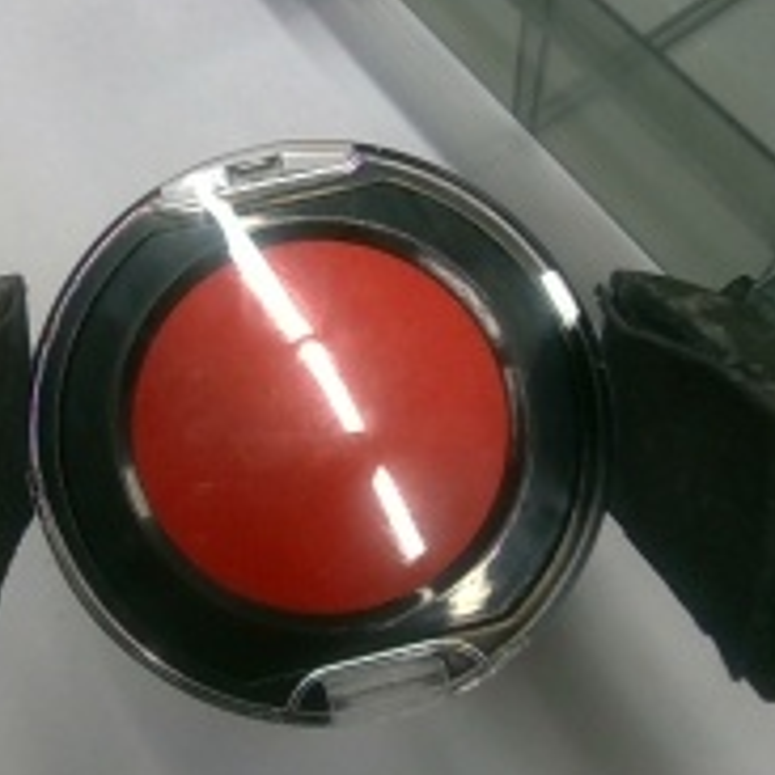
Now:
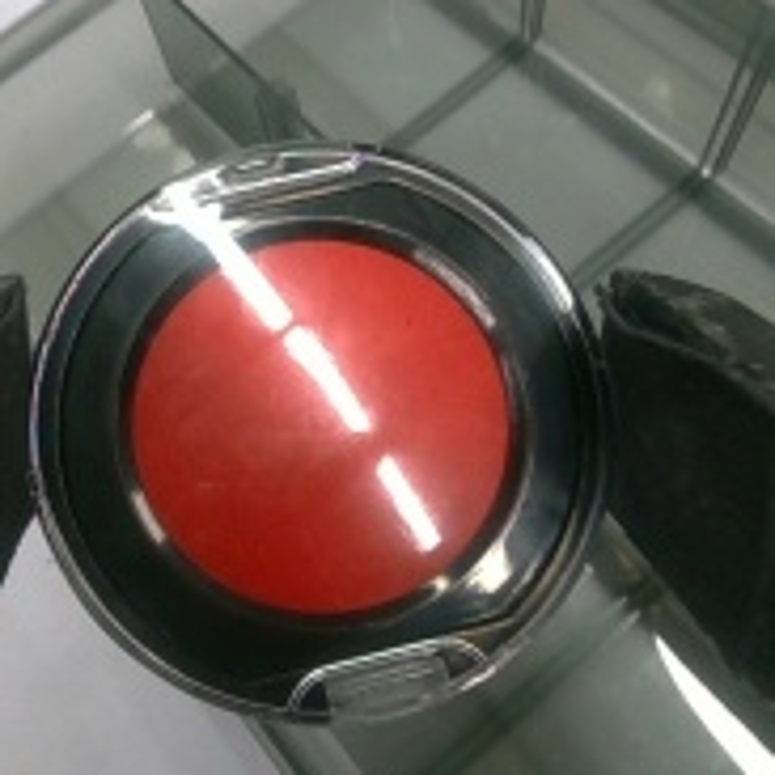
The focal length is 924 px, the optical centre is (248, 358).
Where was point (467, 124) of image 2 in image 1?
out of view
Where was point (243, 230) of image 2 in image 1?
moved
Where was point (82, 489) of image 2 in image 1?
on the gripper
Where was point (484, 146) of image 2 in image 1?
out of view
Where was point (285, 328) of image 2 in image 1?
moved
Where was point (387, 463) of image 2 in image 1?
moved
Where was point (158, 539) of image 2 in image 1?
moved
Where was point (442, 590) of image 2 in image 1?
moved
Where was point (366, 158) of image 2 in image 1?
moved
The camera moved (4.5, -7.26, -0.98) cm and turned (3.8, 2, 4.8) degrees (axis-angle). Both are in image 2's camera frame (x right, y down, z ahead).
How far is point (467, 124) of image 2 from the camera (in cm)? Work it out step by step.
Same point in image 1: out of view, so can't triangulate
Depth by eye ≈ 19.4 cm
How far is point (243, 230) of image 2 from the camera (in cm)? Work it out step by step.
Same point in image 1: it moved, so can't triangulate
Depth by eye ≈ 9.0 cm
